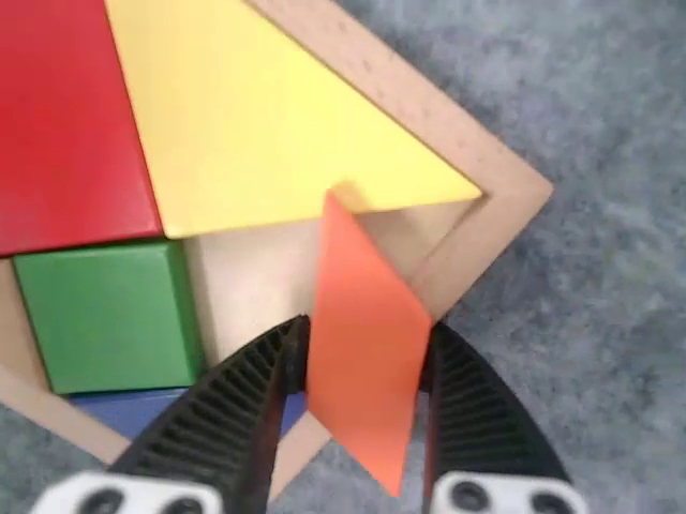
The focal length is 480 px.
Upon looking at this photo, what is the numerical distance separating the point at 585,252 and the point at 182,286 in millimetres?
96

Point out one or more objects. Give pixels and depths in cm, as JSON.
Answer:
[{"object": "wooden tray", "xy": [407, 101], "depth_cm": 9.9}]

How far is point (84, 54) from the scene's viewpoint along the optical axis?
10.0 centimetres

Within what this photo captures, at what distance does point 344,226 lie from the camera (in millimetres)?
102

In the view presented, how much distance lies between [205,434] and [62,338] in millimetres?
57

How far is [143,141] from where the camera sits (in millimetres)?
105

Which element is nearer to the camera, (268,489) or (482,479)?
(482,479)

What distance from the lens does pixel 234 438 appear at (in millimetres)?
87

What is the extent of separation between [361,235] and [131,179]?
5.2 cm

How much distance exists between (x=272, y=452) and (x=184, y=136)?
69mm

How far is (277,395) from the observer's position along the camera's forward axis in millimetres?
103

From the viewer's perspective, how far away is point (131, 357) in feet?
0.40

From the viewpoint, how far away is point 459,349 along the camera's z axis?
0.11 metres

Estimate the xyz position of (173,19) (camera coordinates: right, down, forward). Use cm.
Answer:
(-3.6, -4.8, 9.7)

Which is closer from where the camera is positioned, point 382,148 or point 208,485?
point 208,485

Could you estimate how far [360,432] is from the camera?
0.385 ft

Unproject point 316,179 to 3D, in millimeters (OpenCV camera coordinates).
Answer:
(-8, -17, 106)
